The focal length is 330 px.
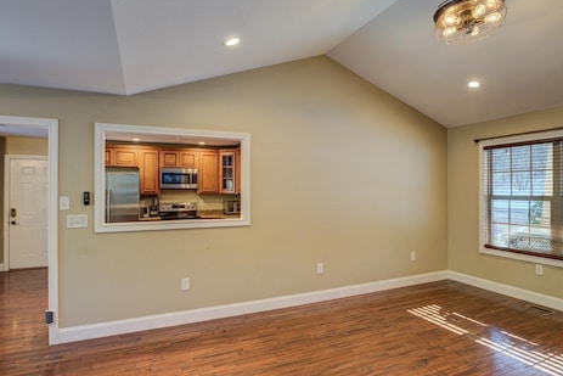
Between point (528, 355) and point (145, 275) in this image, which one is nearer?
point (528, 355)

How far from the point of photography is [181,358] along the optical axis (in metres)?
2.93

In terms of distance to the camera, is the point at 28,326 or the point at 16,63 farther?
the point at 28,326

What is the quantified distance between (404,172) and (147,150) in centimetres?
441

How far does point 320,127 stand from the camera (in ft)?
14.3

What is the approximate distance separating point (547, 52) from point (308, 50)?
2.35 meters

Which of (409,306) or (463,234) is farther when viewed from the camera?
(463,234)

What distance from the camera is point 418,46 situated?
140 inches

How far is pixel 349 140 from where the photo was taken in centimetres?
457

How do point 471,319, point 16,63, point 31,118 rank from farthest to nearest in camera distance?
point 471,319 → point 31,118 → point 16,63

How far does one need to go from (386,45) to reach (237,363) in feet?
11.7

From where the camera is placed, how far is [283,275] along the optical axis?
4149 mm

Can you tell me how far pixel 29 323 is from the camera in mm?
3748

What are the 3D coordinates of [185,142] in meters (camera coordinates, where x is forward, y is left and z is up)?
(6.24, 1.77, 0.83)

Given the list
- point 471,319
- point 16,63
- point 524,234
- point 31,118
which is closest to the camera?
point 16,63

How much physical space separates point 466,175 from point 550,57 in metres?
2.21

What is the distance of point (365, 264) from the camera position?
467cm

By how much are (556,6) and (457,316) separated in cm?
314

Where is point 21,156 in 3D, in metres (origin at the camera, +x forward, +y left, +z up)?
(6.18, 4.68, 0.57)

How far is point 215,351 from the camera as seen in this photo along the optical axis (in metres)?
3.05

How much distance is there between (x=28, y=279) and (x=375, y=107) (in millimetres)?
6121

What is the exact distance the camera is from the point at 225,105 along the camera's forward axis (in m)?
3.84

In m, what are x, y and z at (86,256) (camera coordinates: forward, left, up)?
(3.34, 1.90, -0.67)
